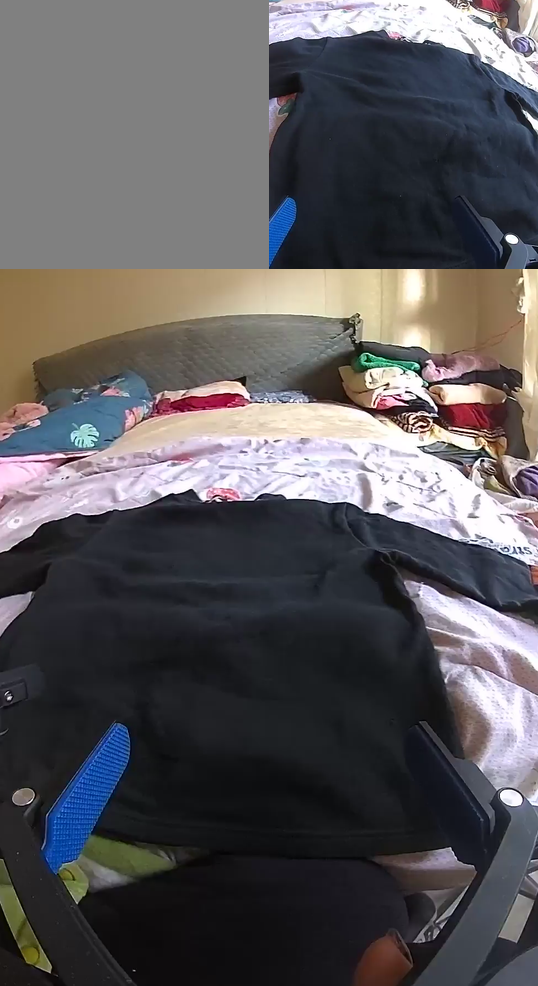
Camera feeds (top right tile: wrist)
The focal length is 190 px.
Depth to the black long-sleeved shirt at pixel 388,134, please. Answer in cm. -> Around 22.3 centimeters.
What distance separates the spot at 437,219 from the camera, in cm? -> Around 18.6 centimeters.
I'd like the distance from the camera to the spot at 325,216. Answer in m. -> Around 0.156 meters.
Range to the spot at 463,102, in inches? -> Around 12.0 inches.
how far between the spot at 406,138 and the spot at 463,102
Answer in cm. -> Around 13.8 centimeters.
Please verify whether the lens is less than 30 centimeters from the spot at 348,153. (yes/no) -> Yes.
